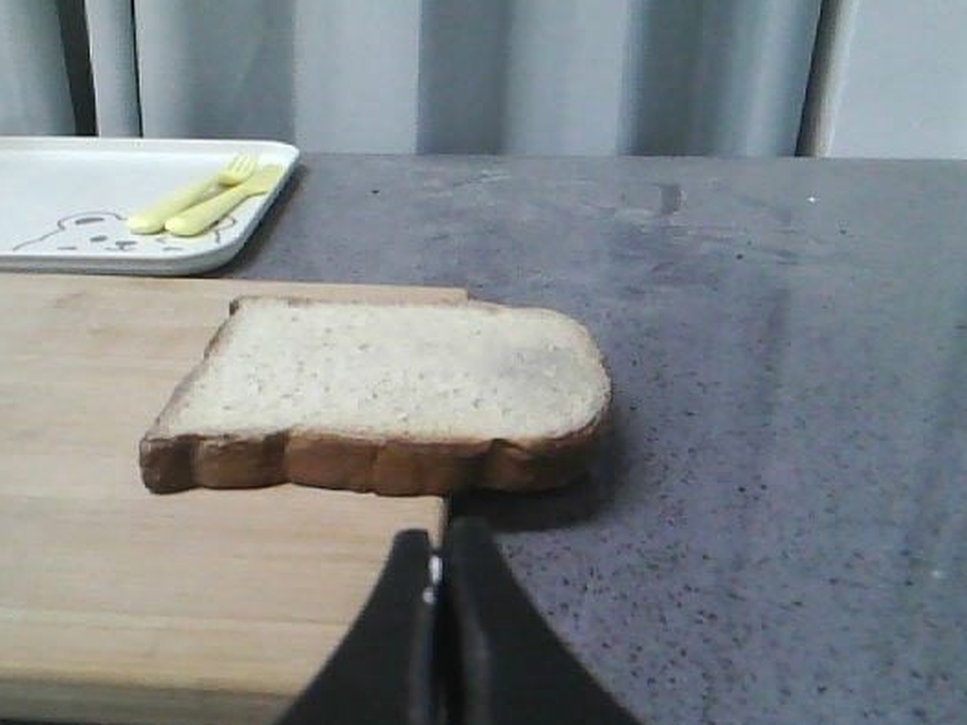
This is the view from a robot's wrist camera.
How much lateral travel brings the tool tip in line with the bread?
1.7 cm to the left.
How far to go forward till I'm level with the bread?
About 15.4 cm.
